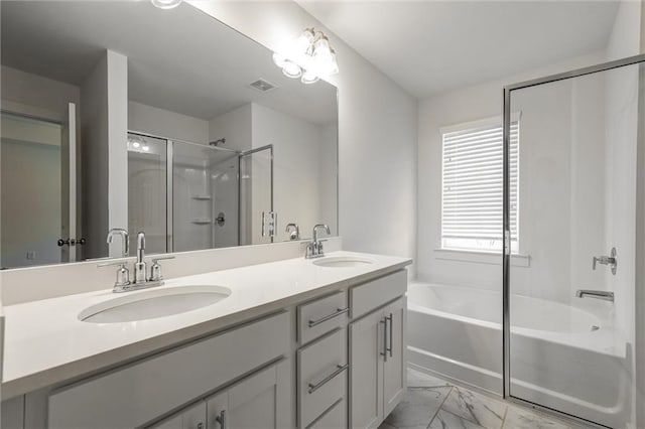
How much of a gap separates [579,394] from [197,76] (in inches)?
102

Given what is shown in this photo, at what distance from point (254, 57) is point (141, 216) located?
987 millimetres

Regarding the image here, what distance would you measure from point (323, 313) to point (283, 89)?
4.24 ft

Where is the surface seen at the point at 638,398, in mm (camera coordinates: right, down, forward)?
(1554, 904, 1433)

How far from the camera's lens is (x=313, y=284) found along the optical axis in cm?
105

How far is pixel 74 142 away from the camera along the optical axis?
0.95 meters

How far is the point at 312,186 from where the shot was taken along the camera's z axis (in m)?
1.88

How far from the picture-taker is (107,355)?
54 cm

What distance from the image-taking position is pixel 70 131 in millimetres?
941

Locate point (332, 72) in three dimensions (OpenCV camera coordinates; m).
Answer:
(0.06, -0.89, 1.82)

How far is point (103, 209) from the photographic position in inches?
39.8

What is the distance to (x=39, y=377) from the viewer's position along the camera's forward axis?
47 cm

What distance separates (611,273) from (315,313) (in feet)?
5.54

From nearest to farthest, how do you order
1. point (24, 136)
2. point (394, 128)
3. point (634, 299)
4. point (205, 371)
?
point (205, 371)
point (24, 136)
point (634, 299)
point (394, 128)

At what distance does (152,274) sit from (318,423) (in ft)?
2.63

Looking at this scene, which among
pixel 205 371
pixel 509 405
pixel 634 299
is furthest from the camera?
pixel 509 405

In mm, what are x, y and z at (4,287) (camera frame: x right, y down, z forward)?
(-885, 203, 811)

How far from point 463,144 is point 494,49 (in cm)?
86

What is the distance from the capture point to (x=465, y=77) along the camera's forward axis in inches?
103

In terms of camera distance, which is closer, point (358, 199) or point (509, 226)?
point (509, 226)

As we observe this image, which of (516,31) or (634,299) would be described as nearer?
(634,299)

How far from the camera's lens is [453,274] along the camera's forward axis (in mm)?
2895

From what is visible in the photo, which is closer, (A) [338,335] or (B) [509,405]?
(A) [338,335]
